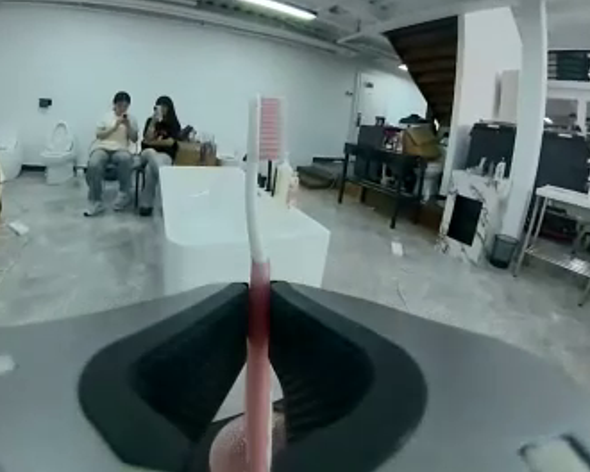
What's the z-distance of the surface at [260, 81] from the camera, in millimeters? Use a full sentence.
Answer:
The surface at [260, 81] has a depth from the camera of 4069 mm.
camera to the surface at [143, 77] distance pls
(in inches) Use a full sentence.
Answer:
Relative to the camera, the surface at [143, 77] sits at a depth of 125.5 in.
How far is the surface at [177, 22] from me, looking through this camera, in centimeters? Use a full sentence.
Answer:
The surface at [177, 22] has a depth from the camera of 302.6 cm.
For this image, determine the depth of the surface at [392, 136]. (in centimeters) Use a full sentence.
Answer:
The distance between the lens and the surface at [392, 136] is 361.8 cm.
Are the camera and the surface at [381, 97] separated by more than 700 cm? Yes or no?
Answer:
No
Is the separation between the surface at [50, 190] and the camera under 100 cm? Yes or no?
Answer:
No
